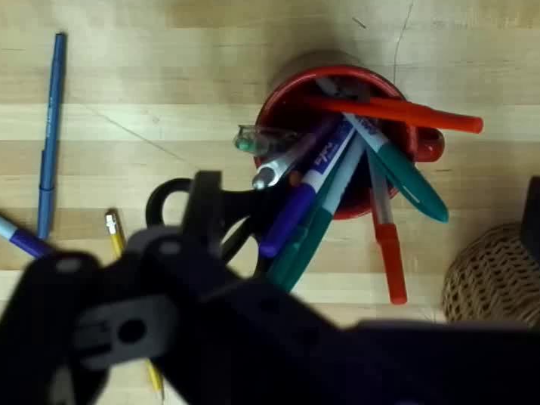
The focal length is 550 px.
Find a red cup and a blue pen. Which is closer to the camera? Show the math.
Red cup: pixel (419, 141), depth ≈ 31.1 cm
Blue pen: pixel (50, 154), depth ≈ 39.0 cm
Compare the depths: 31.1 < 39.0
Answer: red cup
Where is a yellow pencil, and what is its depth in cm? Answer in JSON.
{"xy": [113, 226], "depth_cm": 40.6}
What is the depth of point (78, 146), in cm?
39.4
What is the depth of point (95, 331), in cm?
10.7
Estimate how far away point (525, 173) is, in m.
0.396
